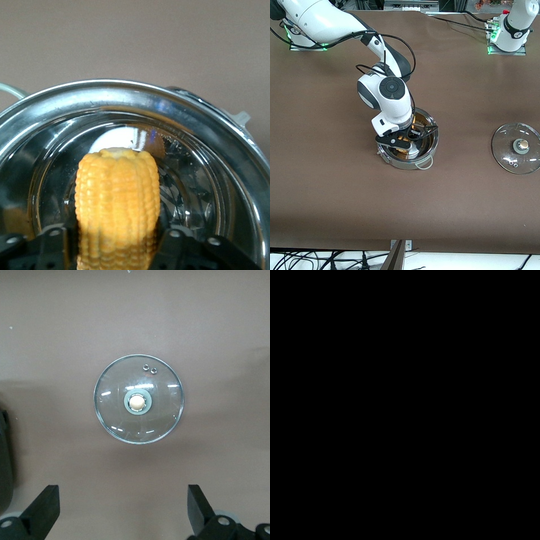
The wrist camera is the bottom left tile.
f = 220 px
With respect to the fingers, the lid at <139, 399> is located on the right.
Moving straight along its axis, the tool tip reaches the level of the lid at <139, 399> after 38 cm.
In this camera frame, the fingers aim at the lid at <139, 399> once they move up.
